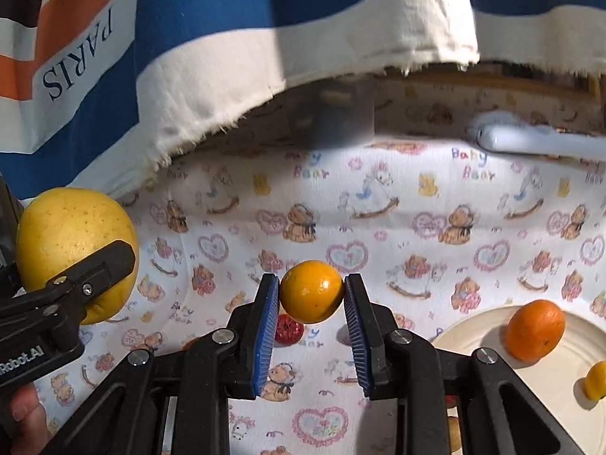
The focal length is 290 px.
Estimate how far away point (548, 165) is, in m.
0.173
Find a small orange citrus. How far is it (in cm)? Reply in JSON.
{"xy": [535, 328], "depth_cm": 14.0}
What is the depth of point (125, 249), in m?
0.124
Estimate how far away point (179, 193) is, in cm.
25.5
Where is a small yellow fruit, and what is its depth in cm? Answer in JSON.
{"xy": [312, 289], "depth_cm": 11.0}
